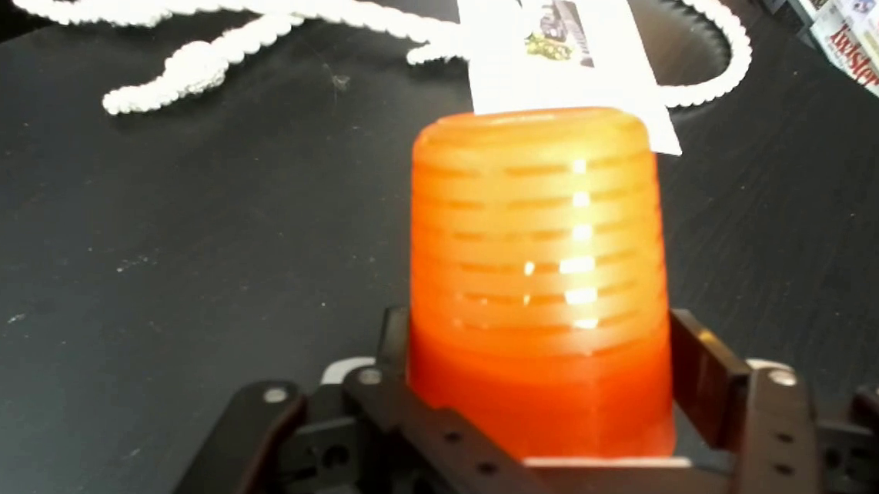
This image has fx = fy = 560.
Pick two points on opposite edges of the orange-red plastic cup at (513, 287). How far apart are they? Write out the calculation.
Real size ≈ 6.4 cm
Endpoints: (410, 292), (665, 280)
Apparent size = √((665 - 410)² + (292 - 280)²) = 255 px
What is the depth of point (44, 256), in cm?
20.0
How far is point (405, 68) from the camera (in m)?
0.303
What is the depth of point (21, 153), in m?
0.218
